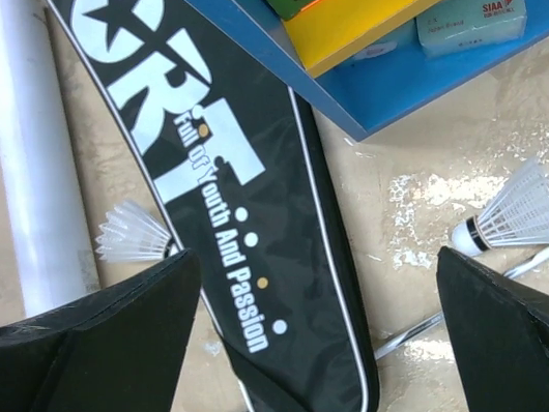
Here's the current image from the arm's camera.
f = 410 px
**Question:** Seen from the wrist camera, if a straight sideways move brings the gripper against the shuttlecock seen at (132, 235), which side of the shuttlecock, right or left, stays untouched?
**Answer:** left

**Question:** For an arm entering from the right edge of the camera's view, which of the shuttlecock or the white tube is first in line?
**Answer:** the shuttlecock

